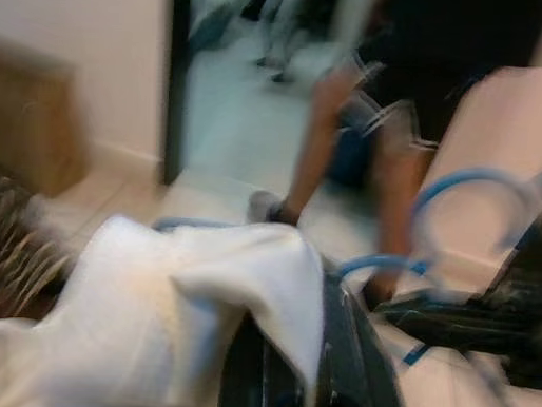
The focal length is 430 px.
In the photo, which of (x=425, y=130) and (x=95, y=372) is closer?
(x=95, y=372)

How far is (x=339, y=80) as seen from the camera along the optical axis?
0.978 metres

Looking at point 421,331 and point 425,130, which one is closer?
point 421,331

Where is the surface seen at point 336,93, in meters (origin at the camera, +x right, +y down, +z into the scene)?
(0.151, -0.253, 0.984)

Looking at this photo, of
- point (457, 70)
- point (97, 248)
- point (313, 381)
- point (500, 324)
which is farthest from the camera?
point (457, 70)

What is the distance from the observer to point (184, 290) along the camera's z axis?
0.076 m

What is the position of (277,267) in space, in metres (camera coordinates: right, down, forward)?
(0.001, 0.011, 0.074)

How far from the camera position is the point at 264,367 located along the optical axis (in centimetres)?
6.8

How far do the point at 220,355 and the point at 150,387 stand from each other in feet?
0.051

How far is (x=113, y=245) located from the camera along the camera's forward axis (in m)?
0.089

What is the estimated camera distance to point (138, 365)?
79 mm

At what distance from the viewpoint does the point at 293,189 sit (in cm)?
109.6

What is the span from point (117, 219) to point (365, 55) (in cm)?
92.7

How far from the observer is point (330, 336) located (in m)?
0.071

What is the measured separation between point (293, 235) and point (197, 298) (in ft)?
0.071

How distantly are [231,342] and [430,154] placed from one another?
97.2 centimetres

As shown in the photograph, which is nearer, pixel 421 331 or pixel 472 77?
pixel 421 331

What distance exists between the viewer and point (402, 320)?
23.6 centimetres

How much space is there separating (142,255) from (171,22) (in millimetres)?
1075

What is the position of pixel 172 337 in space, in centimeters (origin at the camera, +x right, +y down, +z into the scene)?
(-1.8, 2.4, 7.7)

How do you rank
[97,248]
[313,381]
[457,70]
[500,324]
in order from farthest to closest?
[457,70] → [500,324] → [97,248] → [313,381]

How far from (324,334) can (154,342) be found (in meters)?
0.031

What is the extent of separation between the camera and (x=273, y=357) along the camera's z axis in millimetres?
69
